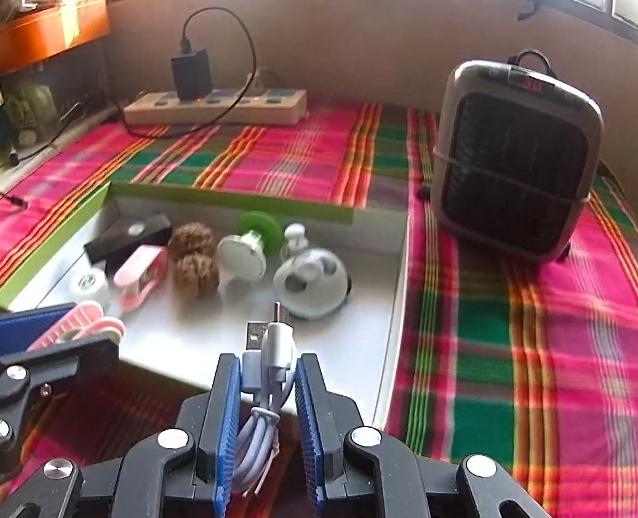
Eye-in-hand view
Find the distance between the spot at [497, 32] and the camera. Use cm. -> 39.4
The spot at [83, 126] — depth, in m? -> 0.497
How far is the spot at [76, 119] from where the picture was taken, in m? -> 0.504
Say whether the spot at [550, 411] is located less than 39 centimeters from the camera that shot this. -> Yes
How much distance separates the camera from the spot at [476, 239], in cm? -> 26.2
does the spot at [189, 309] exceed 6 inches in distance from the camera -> Yes
